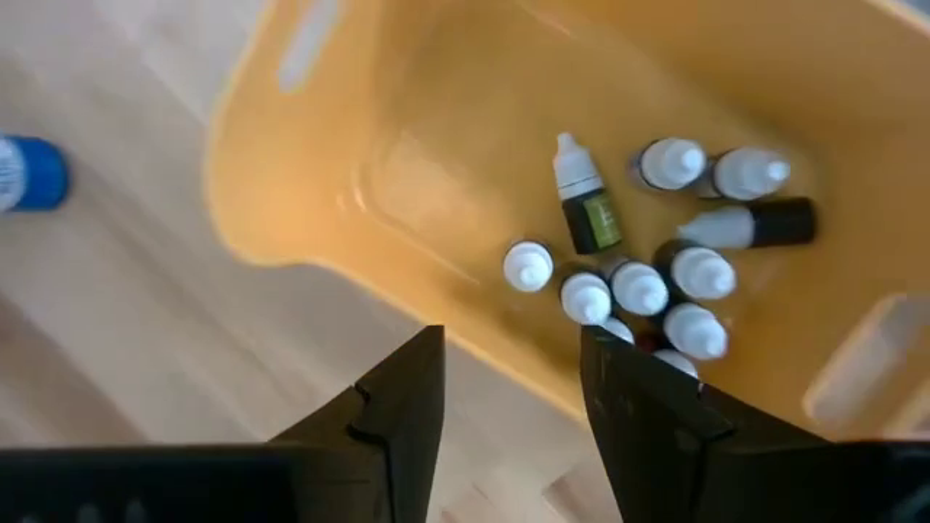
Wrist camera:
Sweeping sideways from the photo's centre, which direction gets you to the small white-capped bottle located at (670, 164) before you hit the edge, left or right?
Right.
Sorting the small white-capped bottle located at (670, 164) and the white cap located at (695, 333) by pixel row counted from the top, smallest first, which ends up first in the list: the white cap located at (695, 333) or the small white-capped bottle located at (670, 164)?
The small white-capped bottle.
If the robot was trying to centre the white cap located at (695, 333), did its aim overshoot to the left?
Yes.
